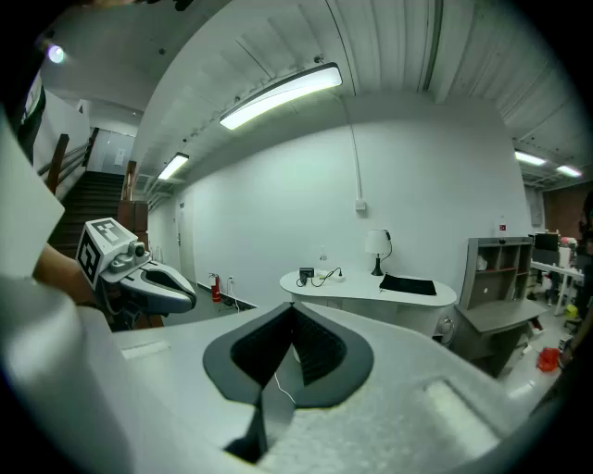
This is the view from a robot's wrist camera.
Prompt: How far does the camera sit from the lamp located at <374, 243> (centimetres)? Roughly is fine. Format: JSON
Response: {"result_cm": 95}

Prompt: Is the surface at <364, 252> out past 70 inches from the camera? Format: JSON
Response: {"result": false}

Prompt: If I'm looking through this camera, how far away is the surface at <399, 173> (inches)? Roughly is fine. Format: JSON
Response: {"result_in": 38}

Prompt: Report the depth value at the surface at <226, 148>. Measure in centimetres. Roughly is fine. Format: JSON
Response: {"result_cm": 203}

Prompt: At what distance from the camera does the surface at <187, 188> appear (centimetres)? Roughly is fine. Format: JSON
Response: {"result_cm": 275}

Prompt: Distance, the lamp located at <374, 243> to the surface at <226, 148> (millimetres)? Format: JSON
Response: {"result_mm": 2563}

